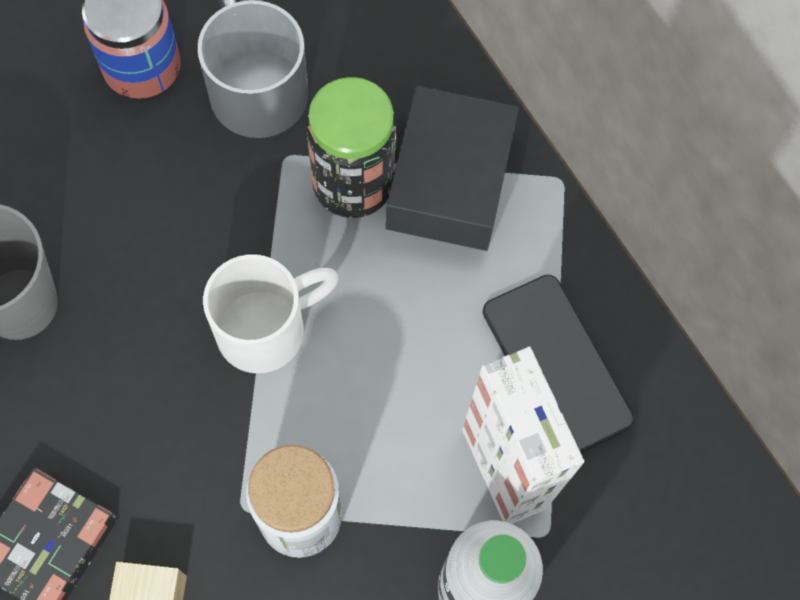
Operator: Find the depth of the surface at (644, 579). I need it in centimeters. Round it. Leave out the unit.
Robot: 96
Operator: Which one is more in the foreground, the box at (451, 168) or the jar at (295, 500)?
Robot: jar
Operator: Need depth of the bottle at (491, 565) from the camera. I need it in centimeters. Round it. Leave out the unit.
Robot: 79
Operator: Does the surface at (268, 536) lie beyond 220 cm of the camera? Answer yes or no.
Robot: no
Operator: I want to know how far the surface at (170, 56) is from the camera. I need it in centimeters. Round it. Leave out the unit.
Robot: 106
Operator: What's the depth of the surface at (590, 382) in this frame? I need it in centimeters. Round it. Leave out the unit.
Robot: 101
